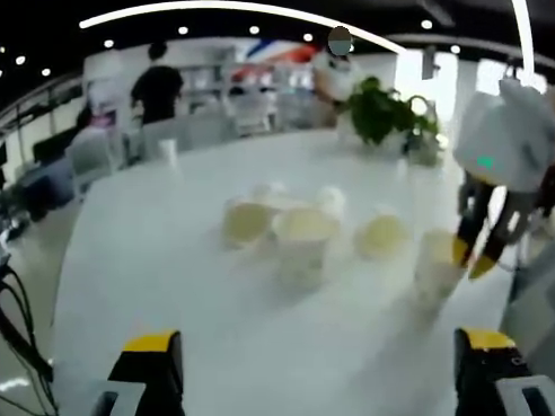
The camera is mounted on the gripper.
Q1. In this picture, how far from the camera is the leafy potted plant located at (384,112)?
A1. 73.2 centimetres

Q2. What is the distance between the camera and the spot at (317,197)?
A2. 40.1 centimetres

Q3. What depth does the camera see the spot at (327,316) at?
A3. 24.8 centimetres

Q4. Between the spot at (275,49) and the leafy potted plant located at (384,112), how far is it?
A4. 540.8 centimetres

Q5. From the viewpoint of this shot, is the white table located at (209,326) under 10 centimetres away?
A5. no

